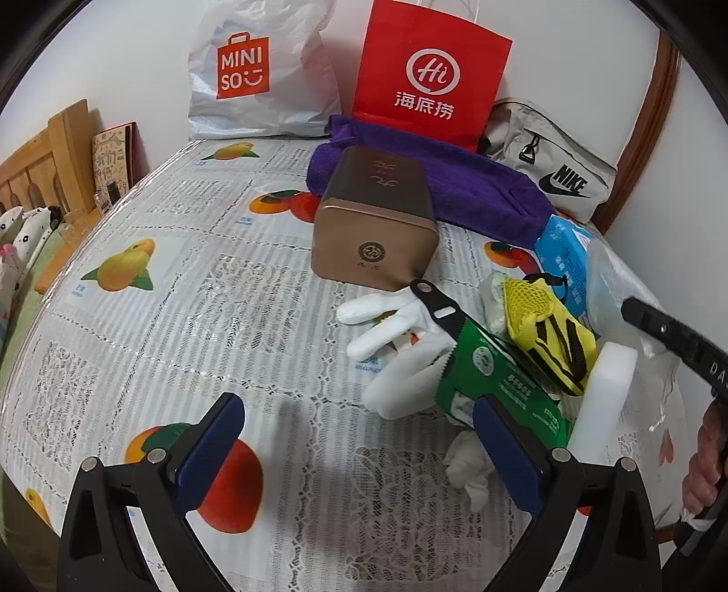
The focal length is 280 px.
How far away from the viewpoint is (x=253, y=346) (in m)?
0.16

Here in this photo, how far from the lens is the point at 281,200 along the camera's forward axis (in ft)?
0.84

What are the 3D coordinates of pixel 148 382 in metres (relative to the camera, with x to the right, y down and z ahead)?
(-0.128, 0.040, 0.131)

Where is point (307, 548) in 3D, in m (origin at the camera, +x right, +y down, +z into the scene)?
(-0.025, 0.114, 0.100)

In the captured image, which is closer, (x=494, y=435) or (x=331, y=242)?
(x=494, y=435)

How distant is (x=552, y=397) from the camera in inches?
5.99

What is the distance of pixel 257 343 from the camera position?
0.531 feet

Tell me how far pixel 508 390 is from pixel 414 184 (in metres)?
0.16

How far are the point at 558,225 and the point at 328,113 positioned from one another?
0.37m

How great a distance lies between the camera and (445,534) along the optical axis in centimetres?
11.3

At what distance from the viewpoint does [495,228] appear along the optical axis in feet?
0.92

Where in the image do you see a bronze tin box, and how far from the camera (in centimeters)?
(378,219), 16.3 centimeters

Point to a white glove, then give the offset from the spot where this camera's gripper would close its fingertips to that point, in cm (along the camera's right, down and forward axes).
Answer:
(411, 374), offset (2.8, -0.4, 1.4)

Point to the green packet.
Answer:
(496,387)

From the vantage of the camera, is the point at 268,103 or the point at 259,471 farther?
the point at 268,103

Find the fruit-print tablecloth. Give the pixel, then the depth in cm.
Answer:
(205,328), 16.0 cm

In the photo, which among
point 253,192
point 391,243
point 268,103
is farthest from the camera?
point 268,103

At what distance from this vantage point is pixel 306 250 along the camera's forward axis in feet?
0.72

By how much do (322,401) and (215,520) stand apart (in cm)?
9.1

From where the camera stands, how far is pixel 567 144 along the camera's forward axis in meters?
0.35

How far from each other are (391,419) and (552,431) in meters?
0.11

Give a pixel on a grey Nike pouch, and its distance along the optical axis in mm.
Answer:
[560,178], 383 mm

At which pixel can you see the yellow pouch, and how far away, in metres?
(546,333), 0.151 metres
